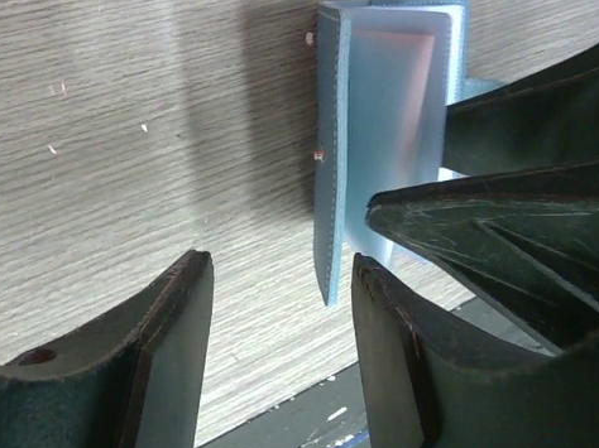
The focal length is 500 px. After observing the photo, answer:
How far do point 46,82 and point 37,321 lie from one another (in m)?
0.10

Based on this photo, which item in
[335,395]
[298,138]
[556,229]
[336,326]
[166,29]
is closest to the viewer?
[556,229]

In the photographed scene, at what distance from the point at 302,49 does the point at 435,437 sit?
0.587 feet

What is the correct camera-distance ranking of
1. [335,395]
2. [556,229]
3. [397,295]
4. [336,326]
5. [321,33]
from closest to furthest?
[397,295], [556,229], [321,33], [336,326], [335,395]

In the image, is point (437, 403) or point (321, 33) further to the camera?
point (321, 33)

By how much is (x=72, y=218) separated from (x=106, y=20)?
7.6cm

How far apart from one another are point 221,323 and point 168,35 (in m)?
0.14

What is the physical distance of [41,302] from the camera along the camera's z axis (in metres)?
0.20

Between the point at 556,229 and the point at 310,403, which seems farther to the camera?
the point at 310,403

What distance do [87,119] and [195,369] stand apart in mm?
111

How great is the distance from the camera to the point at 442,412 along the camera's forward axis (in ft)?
0.21

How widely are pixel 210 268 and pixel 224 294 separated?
0.10m

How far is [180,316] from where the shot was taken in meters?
0.10

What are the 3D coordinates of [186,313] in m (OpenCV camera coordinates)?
(-0.024, 0.019, 0.106)

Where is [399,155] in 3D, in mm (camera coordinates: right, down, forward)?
(38, -26, 189)

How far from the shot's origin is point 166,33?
18.3cm

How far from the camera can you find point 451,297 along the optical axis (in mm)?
326

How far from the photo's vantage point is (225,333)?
0.25 m

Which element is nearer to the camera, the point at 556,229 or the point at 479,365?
the point at 479,365

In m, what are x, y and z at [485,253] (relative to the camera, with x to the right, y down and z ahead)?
(0.059, 0.009, 0.158)

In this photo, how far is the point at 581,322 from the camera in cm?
15.6

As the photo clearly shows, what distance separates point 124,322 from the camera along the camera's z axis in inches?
3.51

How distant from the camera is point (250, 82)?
0.21 m
